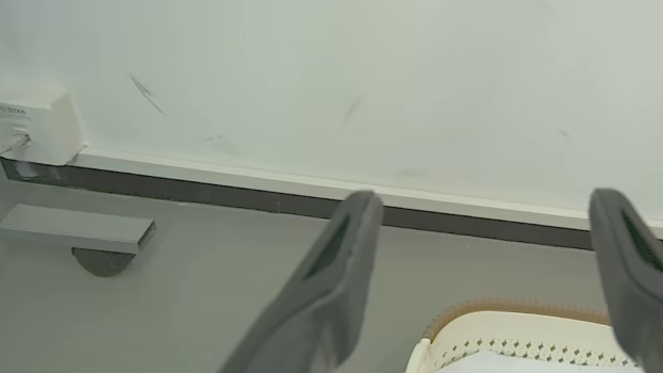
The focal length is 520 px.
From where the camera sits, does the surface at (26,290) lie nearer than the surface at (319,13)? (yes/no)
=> No.
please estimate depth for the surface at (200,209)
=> Roughly 85.4 cm.
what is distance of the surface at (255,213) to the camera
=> Roughly 84.3 cm.
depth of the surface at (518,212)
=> Roughly 73.0 cm.
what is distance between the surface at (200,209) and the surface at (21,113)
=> Roughly 24.9 cm.
